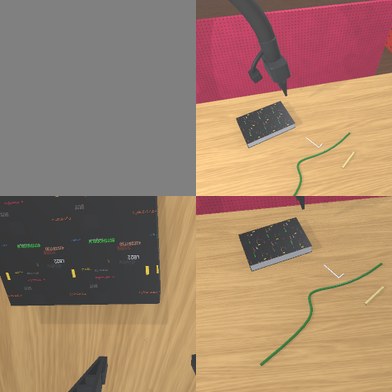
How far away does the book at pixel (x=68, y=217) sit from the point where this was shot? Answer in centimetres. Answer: 14.0 centimetres
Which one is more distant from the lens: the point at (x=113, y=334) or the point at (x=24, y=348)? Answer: the point at (x=24, y=348)
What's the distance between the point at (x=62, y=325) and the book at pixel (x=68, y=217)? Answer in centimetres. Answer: 10.7 centimetres
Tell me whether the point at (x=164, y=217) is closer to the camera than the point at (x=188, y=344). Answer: yes
